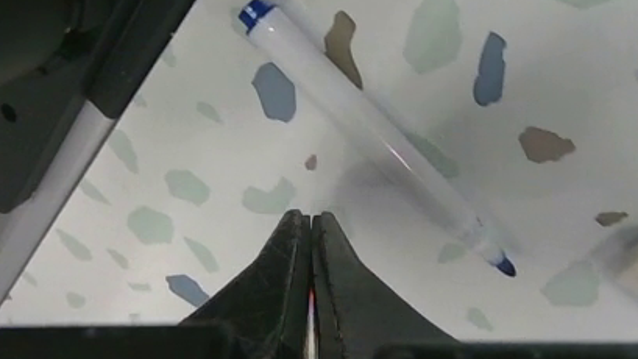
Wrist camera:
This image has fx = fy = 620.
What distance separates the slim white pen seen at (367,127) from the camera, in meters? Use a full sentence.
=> Looking through the camera, the slim white pen seen at (367,127) is about 0.15 m away.
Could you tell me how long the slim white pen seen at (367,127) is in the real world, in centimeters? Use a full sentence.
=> The span of the slim white pen seen at (367,127) along its longest direction is 9 cm.
